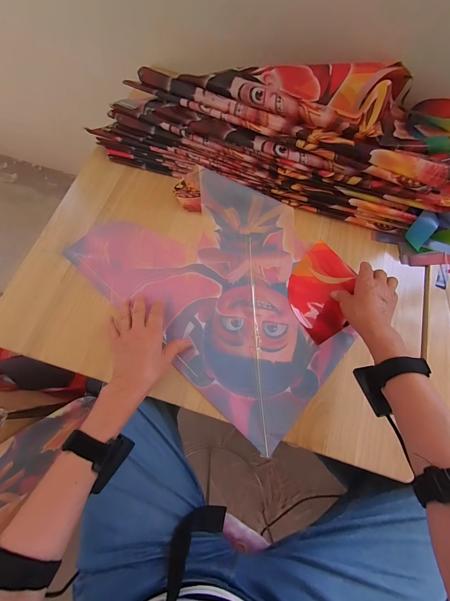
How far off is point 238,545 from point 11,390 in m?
0.604

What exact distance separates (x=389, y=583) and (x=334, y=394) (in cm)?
23.8

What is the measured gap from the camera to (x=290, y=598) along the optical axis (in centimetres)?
34.0

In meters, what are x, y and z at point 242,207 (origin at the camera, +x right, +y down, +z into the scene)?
(0.037, -0.198, 0.528)

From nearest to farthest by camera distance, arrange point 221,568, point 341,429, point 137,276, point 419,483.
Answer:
point 419,483 → point 221,568 → point 341,429 → point 137,276

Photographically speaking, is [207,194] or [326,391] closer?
[326,391]

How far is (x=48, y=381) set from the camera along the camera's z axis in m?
0.776

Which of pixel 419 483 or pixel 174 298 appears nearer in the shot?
pixel 419 483

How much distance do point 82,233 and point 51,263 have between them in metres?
0.083

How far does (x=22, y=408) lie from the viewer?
1.777 ft

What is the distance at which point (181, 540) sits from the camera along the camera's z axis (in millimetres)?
347

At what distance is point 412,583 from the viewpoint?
33.7 centimetres

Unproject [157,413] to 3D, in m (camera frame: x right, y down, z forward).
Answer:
(-0.117, 0.197, 0.444)

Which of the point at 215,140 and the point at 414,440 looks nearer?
the point at 414,440

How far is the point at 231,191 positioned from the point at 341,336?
1.179 ft

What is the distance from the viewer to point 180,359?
0.441m

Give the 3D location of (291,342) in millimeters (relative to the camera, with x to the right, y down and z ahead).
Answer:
(122, 76, 462)

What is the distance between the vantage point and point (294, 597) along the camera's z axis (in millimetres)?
342

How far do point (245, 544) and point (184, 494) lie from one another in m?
0.145

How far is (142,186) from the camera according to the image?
55.7 cm

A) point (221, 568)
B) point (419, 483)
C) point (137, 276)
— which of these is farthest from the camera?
point (137, 276)

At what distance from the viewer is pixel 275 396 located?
0.435m

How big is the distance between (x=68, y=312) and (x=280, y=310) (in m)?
0.393
